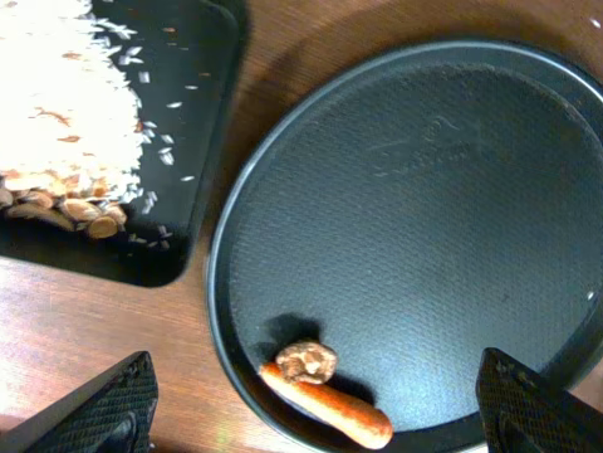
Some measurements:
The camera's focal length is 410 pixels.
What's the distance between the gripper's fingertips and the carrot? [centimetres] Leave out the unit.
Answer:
26.5
